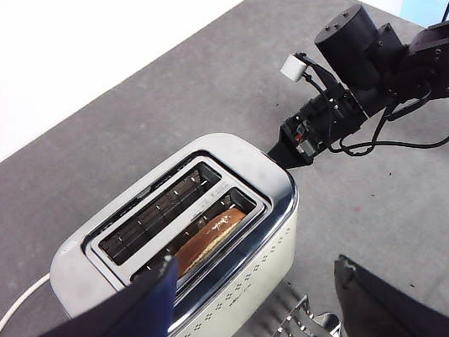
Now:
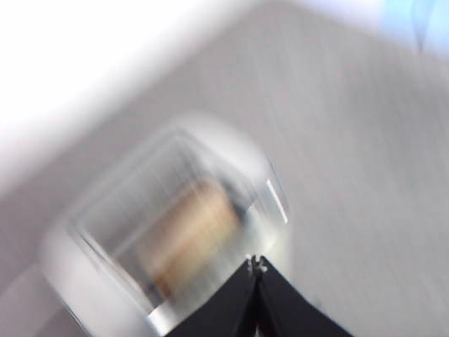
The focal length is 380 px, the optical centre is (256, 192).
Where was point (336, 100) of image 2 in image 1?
hidden
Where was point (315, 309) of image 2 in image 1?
on the gripper
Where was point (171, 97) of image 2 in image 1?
[195, 107]
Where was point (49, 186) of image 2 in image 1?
[69, 196]
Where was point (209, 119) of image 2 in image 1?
[232, 132]
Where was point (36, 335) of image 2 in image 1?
out of view
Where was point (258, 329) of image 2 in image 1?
on the gripper
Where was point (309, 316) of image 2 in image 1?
on the gripper
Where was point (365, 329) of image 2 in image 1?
out of view
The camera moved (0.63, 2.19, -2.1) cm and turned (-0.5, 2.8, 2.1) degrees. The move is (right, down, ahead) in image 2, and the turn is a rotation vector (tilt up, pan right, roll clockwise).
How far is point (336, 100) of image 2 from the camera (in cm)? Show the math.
Match in image 1: hidden, so can't triangulate
Depth ≈ 73.9 cm
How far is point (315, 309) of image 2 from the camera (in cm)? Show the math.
Match in image 1: it moves with the camera, so can't triangulate
Depth ≈ 9.3 cm
